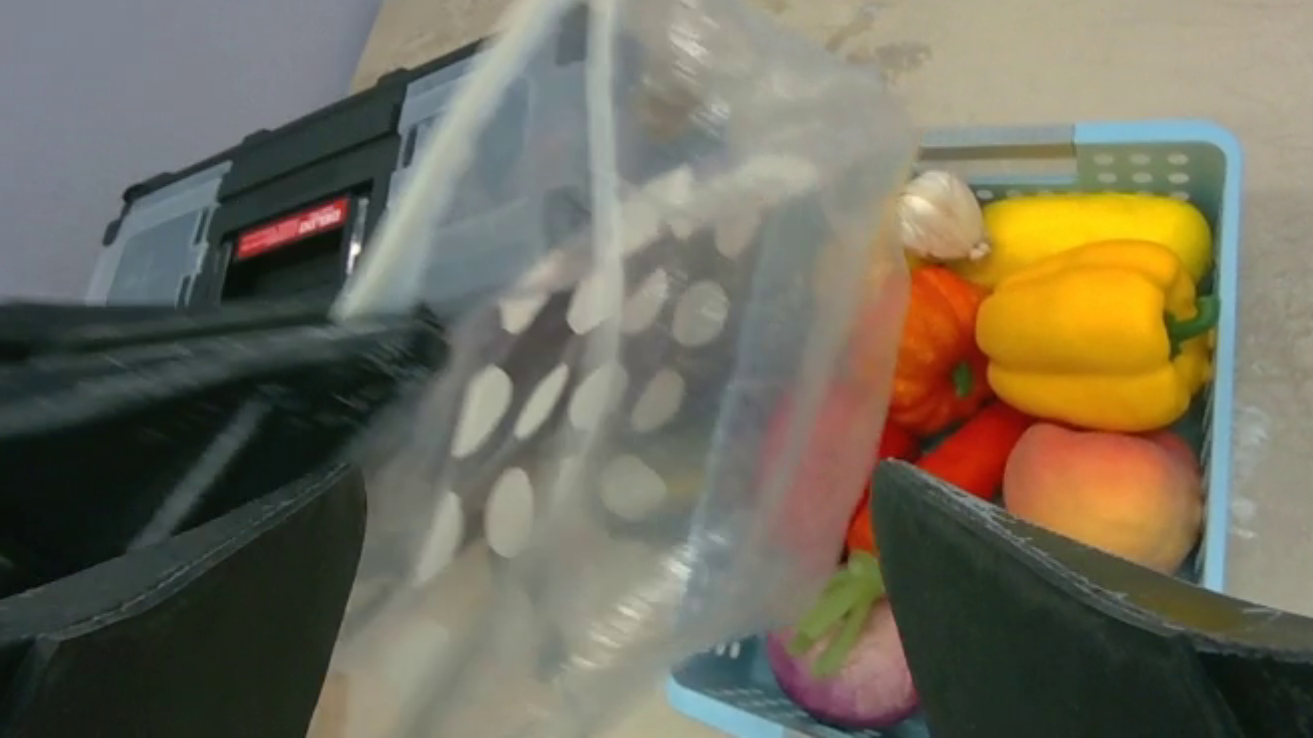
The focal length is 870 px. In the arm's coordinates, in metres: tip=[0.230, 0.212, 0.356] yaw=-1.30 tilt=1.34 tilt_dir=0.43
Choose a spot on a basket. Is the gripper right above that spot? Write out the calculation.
Basket: at (1171, 157)
Spot straight below the gripper: (1015, 682)
Error right in the picture ≈ 0.127 m
Error up in the picture ≈ 0.197 m
Picture right, in the arm's axes = (cos(yaw), sin(yaw)) = (cos(-1.30), sin(-1.30)) = (0.267, -0.964)
Picture up, in the arm's axes = (-sin(yaw), cos(yaw)) = (0.964, 0.267)
Move = error right · picture right + error up · picture up = 0.127 · (0.267, -0.964) + 0.197 · (0.964, 0.267) = (0.224, -0.070) m
Goal = tip + move = (0.230, 0.212) + (0.224, -0.070) = (0.454, 0.142) m
Distance to move = √(0.224² + (-0.070)²) = 0.235 m
Lined up (within 0.02 m)? 0.235 ≥ 0.02, so no
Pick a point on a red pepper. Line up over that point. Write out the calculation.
Red pepper: at (965, 462)
Spot straight below the gripper: (1015, 682)
Error right in the picture ≈ 0.008 m (measured in the arm's xy plane; from this camera angle, the point appears left of the landing spot)
Error up in the picture ≈ 0.086 m
Picture right, in the arm's axes = (cos(yaw), sin(yaw)) = (cos(-1.30), sin(-1.30)) = (0.267, -0.964)
Picture up, in the arm's axes = (-sin(yaw), cos(yaw)) = (0.964, 0.267)
Move = error right · picture right + error up · picture up = 0.008 · (0.267, -0.964) + 0.086 · (0.964, 0.267) = (0.085, 0.015) m
Goal = tip + move = (0.230, 0.212) + (0.085, 0.015) = (0.315, 0.227) m
Distance to move = √(0.085² + 0.015²) = 0.086 m
Lined up already (within 0.02 m)? 0.086 ≥ 0.02, so no
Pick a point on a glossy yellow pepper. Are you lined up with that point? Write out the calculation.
Glossy yellow pepper: at (1093, 335)
Spot straight below the gripper: (1015, 682)
Error right in the picture ≈ 0.075 m
Error up in the picture ≈ 0.110 m
Picture right, in the arm's axes = (cos(yaw), sin(yaw)) = (cos(-1.30), sin(-1.30)) = (0.267, -0.964)
Picture up, in the arm's axes = (-sin(yaw), cos(yaw)) = (0.964, 0.267)
Move = error right · picture right + error up · picture up = 0.075 · (0.267, -0.964) + 0.110 · (0.964, 0.267) = (0.126, -0.043) m
Goal = tip + move = (0.230, 0.212) + (0.126, -0.043) = (0.356, 0.169) m
Distance to move = √(0.126² + (-0.043)²) = 0.133 m
Lined up (within 0.02 m)? 0.133 ≥ 0.02, so no
